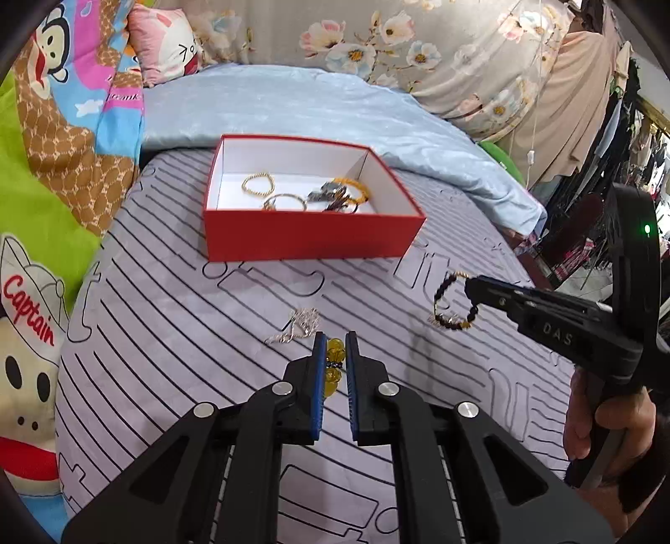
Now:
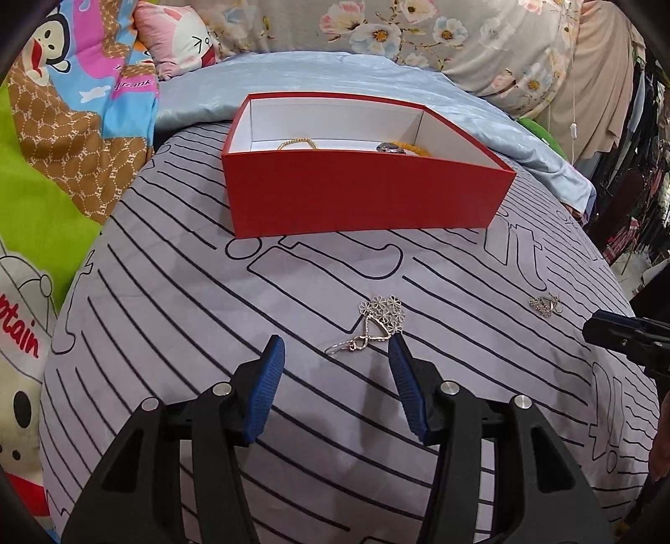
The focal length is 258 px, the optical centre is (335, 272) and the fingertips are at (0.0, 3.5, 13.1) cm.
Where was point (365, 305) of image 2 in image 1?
[293, 314]
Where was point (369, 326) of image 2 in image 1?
[294, 328]
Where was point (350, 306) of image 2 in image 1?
[283, 314]
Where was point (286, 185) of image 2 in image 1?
[244, 232]
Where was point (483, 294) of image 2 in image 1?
[385, 310]
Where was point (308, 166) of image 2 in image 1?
[259, 221]
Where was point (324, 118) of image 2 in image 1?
[283, 156]
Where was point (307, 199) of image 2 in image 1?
[259, 240]
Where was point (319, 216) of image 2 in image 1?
[268, 250]
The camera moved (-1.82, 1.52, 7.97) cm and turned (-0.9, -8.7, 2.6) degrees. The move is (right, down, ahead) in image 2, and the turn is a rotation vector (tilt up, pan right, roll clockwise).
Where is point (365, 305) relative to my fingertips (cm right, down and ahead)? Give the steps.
Match in image 1: (293, 314)
Lens distortion: small
With the camera's turn undone = (293, 314) rotated by (0.9, 8.7, -2.6) degrees = (334, 310)
Disparity in x = 334 - 365 = -31 px
Pixels from centre = 334 - 335 = -1 px
Depth = (focal length * move right - pixels from centre * move ahead) / disparity = (258 * (-1.82) - (-1) * 7.97) / (-31) = (-469.56 - (-7.97)) / (-31) = -461.59 / (-31) = 14.9 cm
Right of the camera = (x - centre x) * depth / focal length = (365 - 335) * 14.9 / 258 = 1.7 cm
Down from the camera = (y - centre y) * depth / focal length = (305 - 272) * 14.9 / 258 = 1.9 cm
From the fingertips = (right, down, depth) - fingertips = (1.7, 1.9, 14.9) - (0.0, 3.5, 13.1) = (1.7, -1.6, 1.8) cm
Between the fingers? no
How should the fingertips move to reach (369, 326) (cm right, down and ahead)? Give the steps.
Match in image 1: (294, 328)
Lens distortion: small
With the camera's turn undone = (294, 328) rotated by (0.9, 8.7, -2.6) degrees = (336, 324)
Disparity in x = 336 - 369 = -33 px
Pixels from centre = 336 - 335 = 1 px
Depth = (focal length * move right - pixels from centre * move ahead) / disparity = (258 * (-1.82) - 1 * 7.97) / (-33) = (-469.56 - 7.97) / (-33) = -477.53 / (-33) = 14.5 cm
Right of the camera = (x - centre x) * depth / focal length = (369 - 335) * 14.5 / 258 = 1.9 cm
Down from the camera = (y - centre y) * depth / focal length = (326 - 272) * 14.5 / 258 = 3.0 cm
From the fingertips = (right, down, depth) - fingertips = (1.9, 3.0, 14.5) - (0.0, 3.5, 13.1) = (1.9, -0.5, 1.4) cm
Between the fingers? maybe
